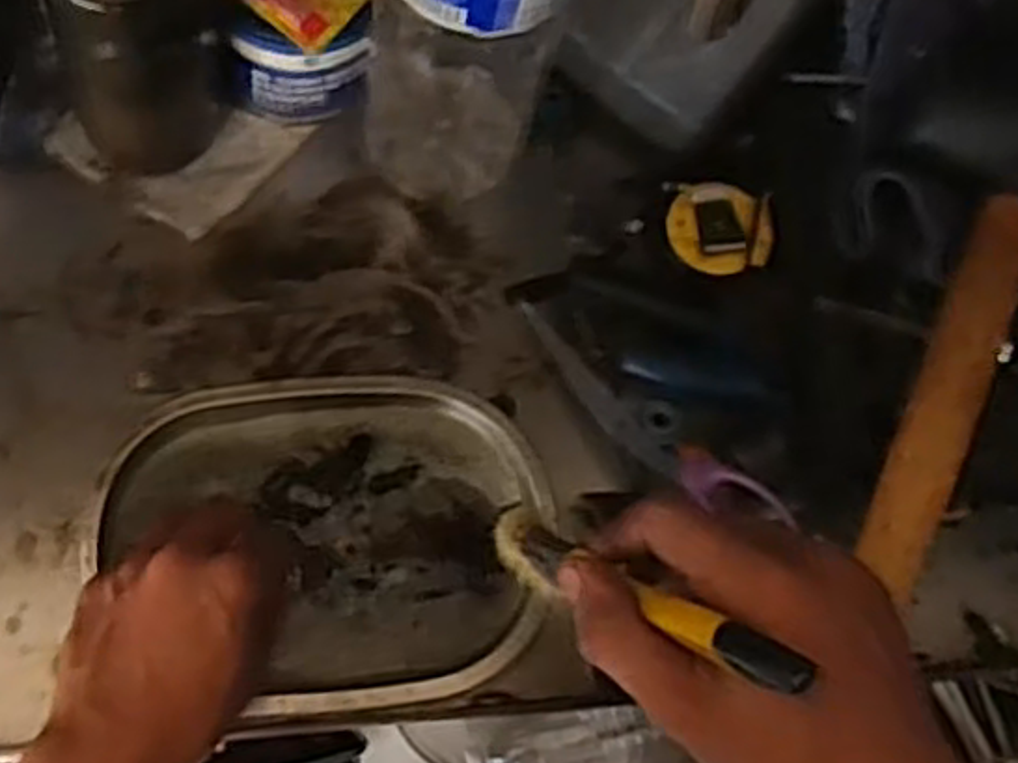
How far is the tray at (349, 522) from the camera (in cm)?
57.6
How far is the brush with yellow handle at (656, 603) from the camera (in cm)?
42.6
